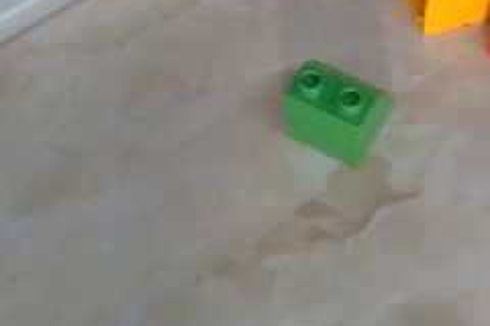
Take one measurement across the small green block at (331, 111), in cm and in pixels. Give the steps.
Real size ≈ 3.1 cm
Opposite edges: (314, 148), (349, 76)
Size in pixels = sqrt((349 - 314)^2 + (148 - 76)^2) = 80 px
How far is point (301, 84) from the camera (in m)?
0.290
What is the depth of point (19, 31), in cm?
31.5
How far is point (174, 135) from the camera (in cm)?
31.4
